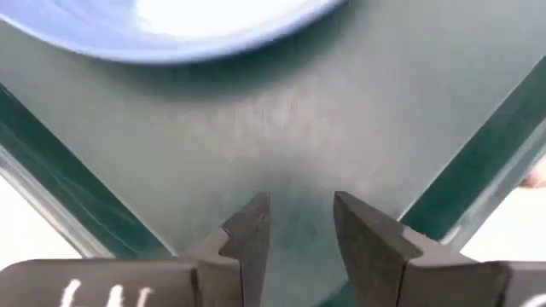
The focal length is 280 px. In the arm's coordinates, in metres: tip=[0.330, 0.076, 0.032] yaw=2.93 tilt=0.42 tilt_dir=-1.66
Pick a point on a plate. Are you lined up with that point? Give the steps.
Plate: pixel (131, 31)
Going straight down, the gripper lands at: (299, 195)
Error right in the picture ≈ -0.086 m
Error up in the picture ≈ 0.083 m
Picture right, in the arm's axes = (cos(yaw), sin(yaw)) = (cos(2.93), sin(2.93)) = (-0.978, 0.210)
Picture up, in the arm's axes = (-sin(yaw), cos(yaw)) = (-0.210, -0.978)
Move = error right · picture right + error up · picture up = -0.086 · (-0.978, 0.210) + 0.083 · (-0.210, -0.978) = (0.067, -0.099) m
New position = tip + move = (0.330, 0.076) + (0.067, -0.099) = (0.397, -0.023) m
Distance to move = √(0.067² + (-0.099)²) = 0.120 m
Lined up (within 0.02 m)? 0.120 ≥ 0.02, so no
